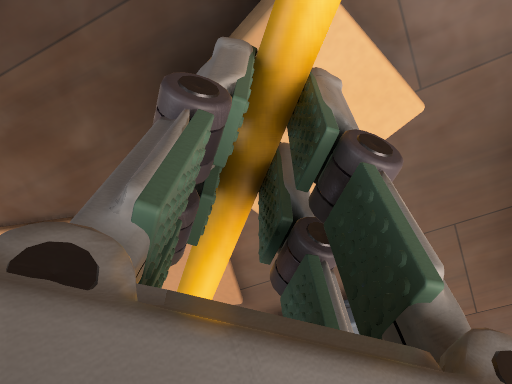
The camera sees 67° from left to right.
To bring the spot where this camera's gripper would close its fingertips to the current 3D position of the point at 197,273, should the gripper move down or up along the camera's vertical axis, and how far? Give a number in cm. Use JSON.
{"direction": "down", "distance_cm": 5.1}

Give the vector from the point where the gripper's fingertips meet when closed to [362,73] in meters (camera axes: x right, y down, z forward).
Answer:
(0.050, -0.040, 0.056)

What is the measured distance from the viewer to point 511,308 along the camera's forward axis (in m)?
0.358

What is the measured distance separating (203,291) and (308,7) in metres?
0.123

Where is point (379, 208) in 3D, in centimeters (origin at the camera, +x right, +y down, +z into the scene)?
(2.4, 0.3, 7.4)

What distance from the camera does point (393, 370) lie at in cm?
4.0

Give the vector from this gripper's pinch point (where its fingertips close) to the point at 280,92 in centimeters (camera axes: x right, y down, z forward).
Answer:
(0.7, -1.5, -1.0)

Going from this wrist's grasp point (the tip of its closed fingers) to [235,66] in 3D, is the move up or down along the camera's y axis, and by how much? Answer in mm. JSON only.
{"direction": "up", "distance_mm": 17}

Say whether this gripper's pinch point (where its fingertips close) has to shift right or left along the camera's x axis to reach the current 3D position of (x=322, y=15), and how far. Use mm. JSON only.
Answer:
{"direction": "right", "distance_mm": 18}

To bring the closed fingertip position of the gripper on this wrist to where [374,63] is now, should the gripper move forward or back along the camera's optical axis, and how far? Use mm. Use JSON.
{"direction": "forward", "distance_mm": 53}

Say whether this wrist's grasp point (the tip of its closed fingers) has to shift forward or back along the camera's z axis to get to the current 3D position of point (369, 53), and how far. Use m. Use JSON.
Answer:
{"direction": "forward", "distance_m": 0.050}

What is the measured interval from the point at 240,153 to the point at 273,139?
12 mm

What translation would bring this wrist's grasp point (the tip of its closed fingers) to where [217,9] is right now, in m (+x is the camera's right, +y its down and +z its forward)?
(-0.022, -0.086, 0.087)

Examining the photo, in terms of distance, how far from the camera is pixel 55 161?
277 mm

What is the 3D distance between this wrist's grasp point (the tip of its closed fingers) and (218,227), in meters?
0.040

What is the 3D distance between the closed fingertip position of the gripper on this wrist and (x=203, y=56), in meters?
0.125

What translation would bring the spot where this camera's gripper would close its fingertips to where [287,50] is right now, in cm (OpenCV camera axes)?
(0.9, -2.5, -1.8)

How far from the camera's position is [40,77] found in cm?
24.1

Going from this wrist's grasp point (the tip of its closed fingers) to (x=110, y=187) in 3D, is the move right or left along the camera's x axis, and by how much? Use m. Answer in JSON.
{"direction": "left", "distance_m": 0.022}
